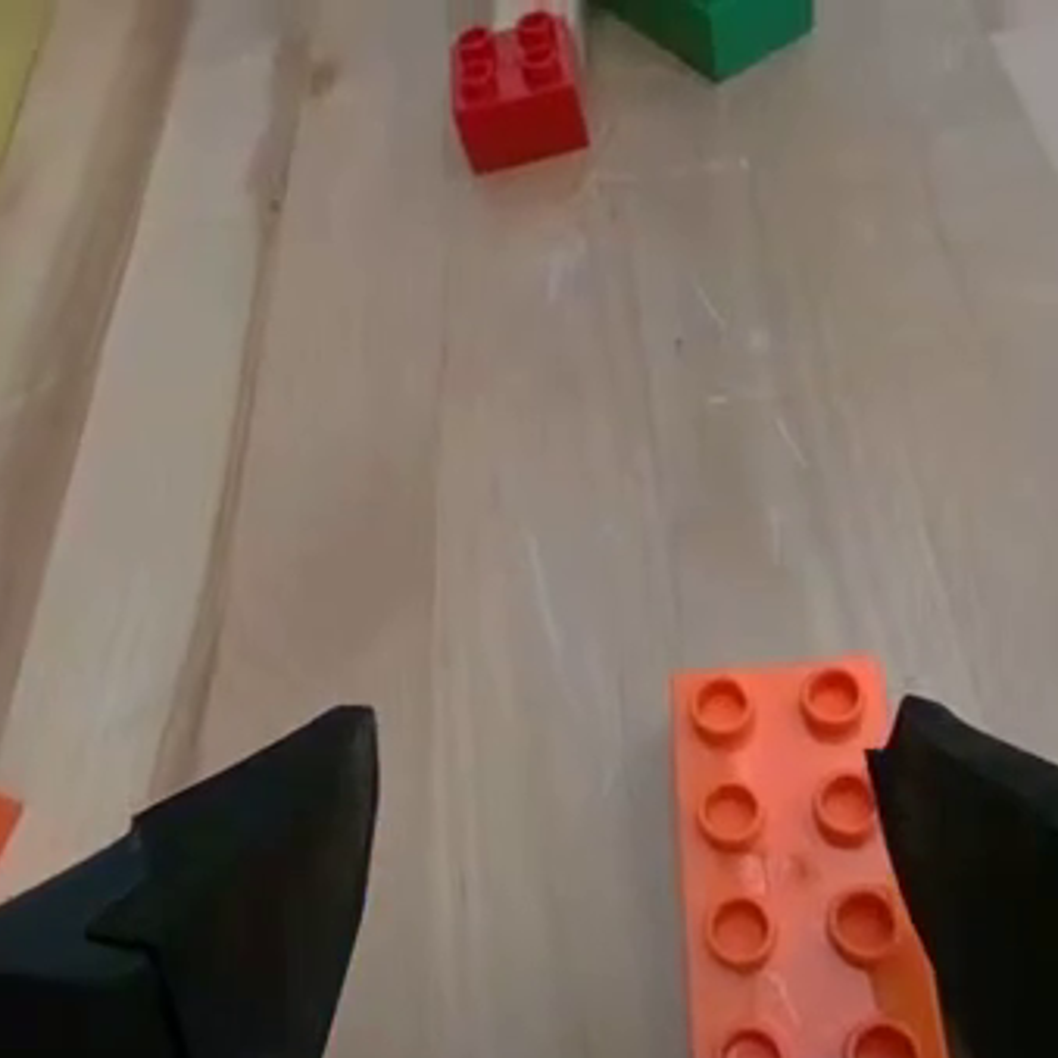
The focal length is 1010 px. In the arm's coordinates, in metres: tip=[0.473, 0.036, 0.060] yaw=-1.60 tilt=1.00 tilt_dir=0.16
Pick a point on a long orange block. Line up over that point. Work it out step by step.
Long orange block: pixel (806, 891)
Spot straight below the gripper: (694, 860)
Offset right in the image ≈ 0.014 m
Offset up in the image ≈ -0.005 m
Image right, in the arm's axes = (cos(yaw), sin(yaw)) = (cos(-1.60), sin(-1.60)) = (-0.029, -1.000)
Image up, in the arm's axes = (-sin(yaw), cos(yaw)) = (1.000, -0.029)
Move = offset right × image right + offset up × image up = 0.014 × (-0.029, -1.000) + (-0.005) × (1.000, -0.029) = (-0.005, -0.014) m
New position = tip + move = (0.473, 0.036) + (-0.005, -0.014) = (0.468, 0.022) m
Length of the move = √((-0.005)² + (-0.014)²) = 0.015 m
Lined up to begin with (within 0.02 m)? 0.015 < 0.02, so yes
